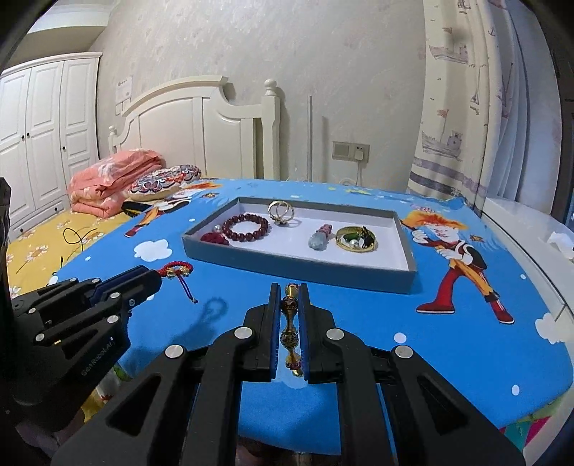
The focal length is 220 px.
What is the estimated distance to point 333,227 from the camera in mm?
356

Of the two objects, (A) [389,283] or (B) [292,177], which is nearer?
(A) [389,283]

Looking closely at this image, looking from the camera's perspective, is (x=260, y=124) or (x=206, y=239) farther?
(x=260, y=124)

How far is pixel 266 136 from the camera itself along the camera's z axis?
99.4 centimetres

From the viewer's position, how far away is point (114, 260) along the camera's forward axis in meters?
0.277

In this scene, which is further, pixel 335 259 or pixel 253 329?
pixel 335 259

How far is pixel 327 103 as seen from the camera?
0.894 metres

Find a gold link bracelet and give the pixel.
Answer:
(290, 322)

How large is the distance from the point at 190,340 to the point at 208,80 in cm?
122.8

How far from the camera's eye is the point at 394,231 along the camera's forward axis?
0.330 metres

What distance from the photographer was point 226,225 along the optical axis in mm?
351

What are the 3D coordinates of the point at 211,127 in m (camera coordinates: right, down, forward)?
(-0.429, -0.606, 1.067)

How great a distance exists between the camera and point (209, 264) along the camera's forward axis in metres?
0.277

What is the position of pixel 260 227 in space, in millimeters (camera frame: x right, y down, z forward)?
(-47, -17, 365)

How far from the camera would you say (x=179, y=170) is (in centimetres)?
90.3

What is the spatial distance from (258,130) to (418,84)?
2.731 ft

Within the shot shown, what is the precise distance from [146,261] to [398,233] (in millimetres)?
380

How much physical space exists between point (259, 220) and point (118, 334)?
1.010ft
